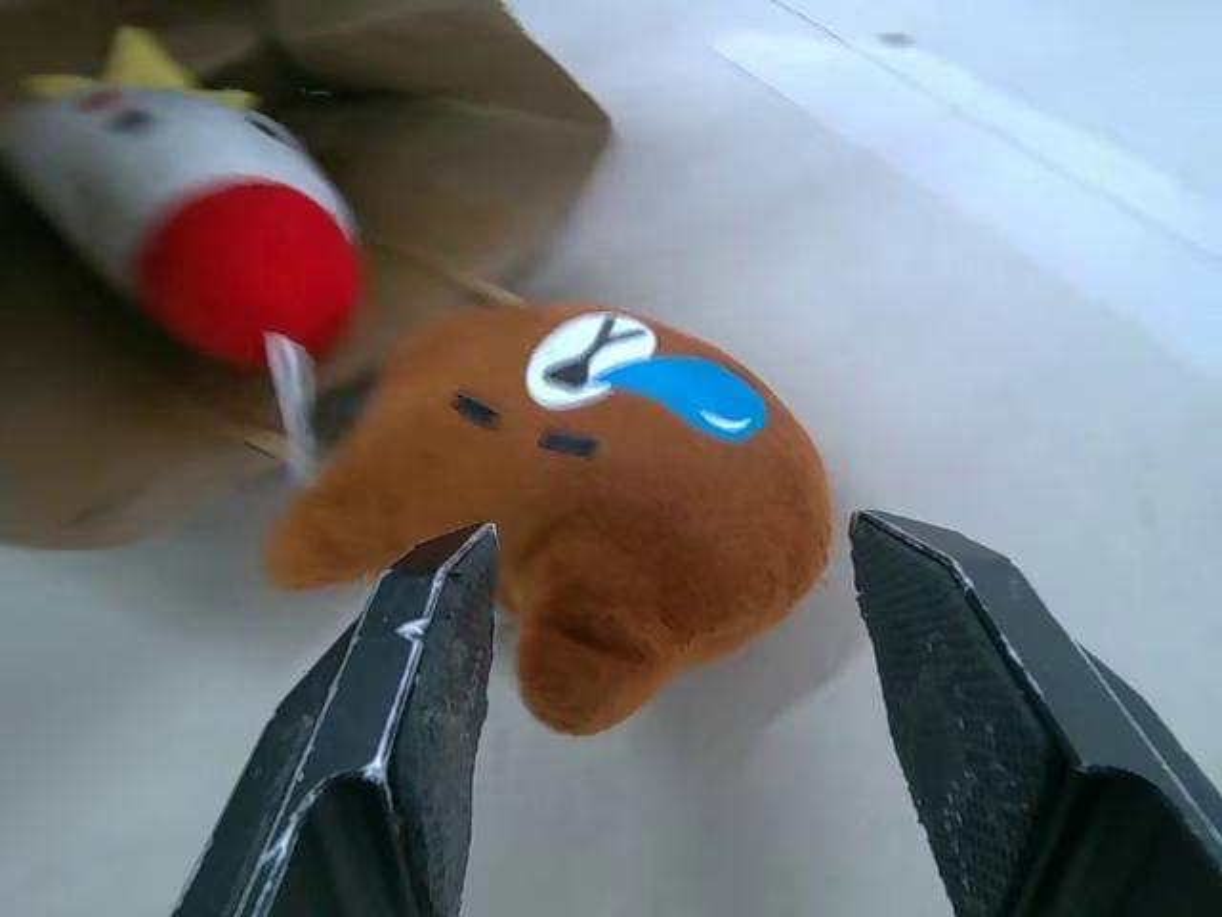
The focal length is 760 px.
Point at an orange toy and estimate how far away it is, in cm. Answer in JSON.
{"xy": [652, 488], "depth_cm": 12.4}
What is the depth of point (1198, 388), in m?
0.187
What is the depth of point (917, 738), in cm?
8.2
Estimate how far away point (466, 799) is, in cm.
8.1
